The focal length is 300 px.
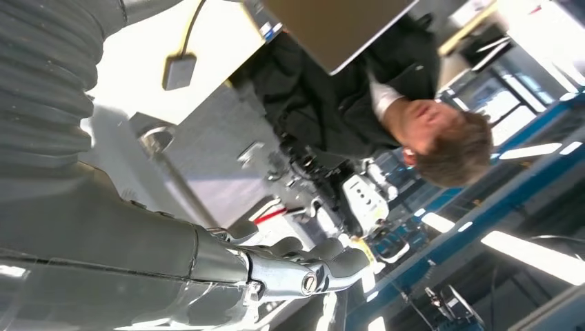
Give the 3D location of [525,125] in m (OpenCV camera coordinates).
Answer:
(3.640, -0.677, 4.584)

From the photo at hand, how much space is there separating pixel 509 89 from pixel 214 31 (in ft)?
18.135

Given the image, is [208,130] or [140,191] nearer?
[140,191]

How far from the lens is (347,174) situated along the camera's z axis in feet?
7.101

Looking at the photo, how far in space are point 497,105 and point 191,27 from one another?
216.90 inches

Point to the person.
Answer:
(387, 104)

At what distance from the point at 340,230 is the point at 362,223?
154mm

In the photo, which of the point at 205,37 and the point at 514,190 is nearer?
the point at 205,37

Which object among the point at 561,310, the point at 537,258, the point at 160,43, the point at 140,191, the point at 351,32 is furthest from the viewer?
the point at 537,258

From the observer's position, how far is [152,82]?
0.508m

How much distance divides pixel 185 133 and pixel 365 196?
160.1cm

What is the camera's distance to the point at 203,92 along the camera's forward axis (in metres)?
0.634

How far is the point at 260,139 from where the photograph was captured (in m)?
3.708

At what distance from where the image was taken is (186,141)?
265.8cm

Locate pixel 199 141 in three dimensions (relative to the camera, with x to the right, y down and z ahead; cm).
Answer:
(-86.7, -26.8, 281.2)

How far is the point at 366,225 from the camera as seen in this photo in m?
2.000

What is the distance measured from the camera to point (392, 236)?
2.084 meters

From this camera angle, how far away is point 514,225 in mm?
3394
